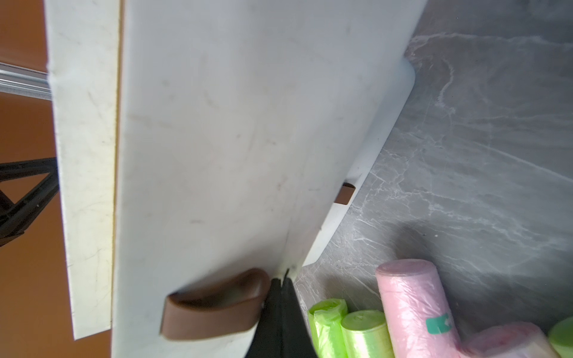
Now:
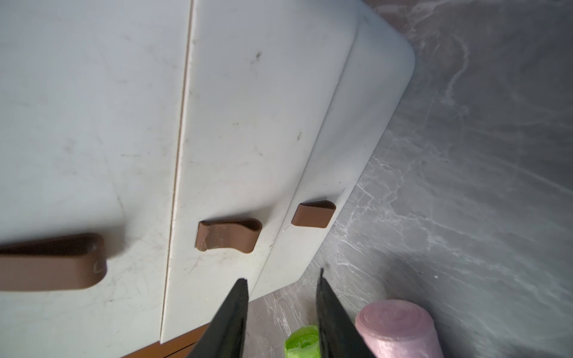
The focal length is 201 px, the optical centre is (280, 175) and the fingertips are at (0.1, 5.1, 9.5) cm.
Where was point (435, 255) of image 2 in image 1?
[435, 219]
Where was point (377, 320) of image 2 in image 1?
[393, 267]
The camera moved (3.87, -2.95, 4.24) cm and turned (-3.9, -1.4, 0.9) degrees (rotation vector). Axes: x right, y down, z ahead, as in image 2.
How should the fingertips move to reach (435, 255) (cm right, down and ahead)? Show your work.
In image 1: (435, 219)
Lens distortion: small
With the camera's turn undone = (435, 219) rotated by (3.9, 1.4, -0.9) degrees = (442, 203)
Shift in y = 203 − 255 = -52 px
Pixels from centre = 203 − 175 = 28 px
Depth = (focal length × move down − pixels from centre × move ahead) ÷ shift = (201 × (-2.95) − 28 × 4.24) ÷ (-52) = (-592.95 − 118.72) ÷ (-52) = -711.67 ÷ (-52) = 13.7 cm
Right of the camera ≈ 10.6 cm
Down from the camera ≈ 5.1 cm
From the fingertips = (right, down, depth) − fingertips = (10.6, 5.1, 13.7) − (0.1, 5.1, 9.5) = (10.5, 0.0, 4.2) cm
Between the fingers? no
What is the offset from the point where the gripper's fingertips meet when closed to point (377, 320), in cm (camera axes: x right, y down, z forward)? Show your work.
In image 1: (393, 267)
Lens distortion: small
With the camera's turn undone = (393, 267) rotated by (3.9, 1.4, -0.9) degrees = (398, 250)
Shift in y = 250 − 320 = -70 px
Pixels from centre = 250 − 175 = 75 px
Depth = (focal length × move down − pixels from centre × move ahead) ÷ shift = (201 × (-2.95) − 75 × 4.24) ÷ (-70) = (-592.95 − 318) ÷ (-70) = -910.95 ÷ (-70) = 13.0 cm
Right of the camera ≈ 6.2 cm
Down from the camera ≈ 8.8 cm
From the fingertips = (right, down, depth) − fingertips = (6.2, 8.8, 13.0) − (0.1, 5.1, 9.5) = (6.1, 3.7, 3.5) cm
Between the fingers? no
